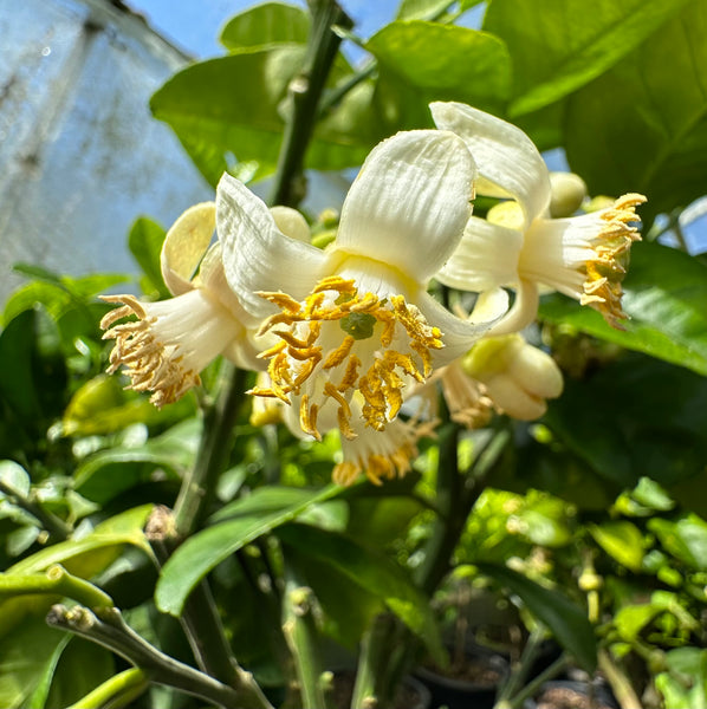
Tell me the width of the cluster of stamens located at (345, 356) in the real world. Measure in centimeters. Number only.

2.9

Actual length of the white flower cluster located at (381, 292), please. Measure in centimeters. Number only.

9.0

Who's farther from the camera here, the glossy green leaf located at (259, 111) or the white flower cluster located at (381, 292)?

glossy green leaf

